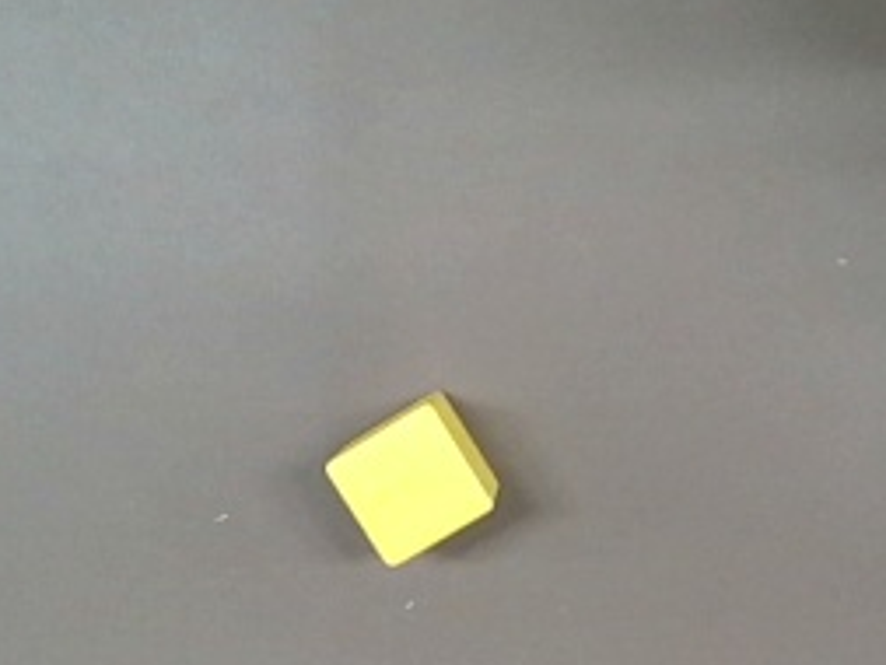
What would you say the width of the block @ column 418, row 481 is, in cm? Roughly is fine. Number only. 6
